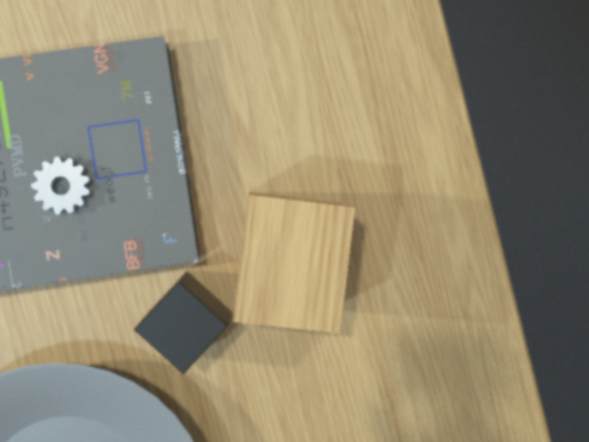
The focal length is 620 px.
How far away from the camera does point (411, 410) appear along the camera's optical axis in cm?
41.3

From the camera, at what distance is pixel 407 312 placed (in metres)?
0.407

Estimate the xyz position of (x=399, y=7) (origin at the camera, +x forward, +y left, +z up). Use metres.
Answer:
(0.392, -0.067, 0.137)

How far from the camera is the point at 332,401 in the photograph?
409 millimetres

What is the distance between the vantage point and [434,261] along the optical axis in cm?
40.6

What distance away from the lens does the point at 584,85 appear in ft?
3.613

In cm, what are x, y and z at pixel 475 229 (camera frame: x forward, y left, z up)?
(40.6, -11.8, -0.5)

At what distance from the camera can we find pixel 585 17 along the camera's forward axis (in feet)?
3.583

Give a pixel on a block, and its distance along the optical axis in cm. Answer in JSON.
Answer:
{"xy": [294, 263], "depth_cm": 34.1}

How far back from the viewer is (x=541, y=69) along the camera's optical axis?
3.591 feet

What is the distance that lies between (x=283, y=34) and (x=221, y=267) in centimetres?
15.4

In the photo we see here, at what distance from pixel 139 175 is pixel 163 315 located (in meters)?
0.085

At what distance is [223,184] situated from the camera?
394 mm

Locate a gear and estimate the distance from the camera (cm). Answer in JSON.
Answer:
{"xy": [50, 180], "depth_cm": 36.1}
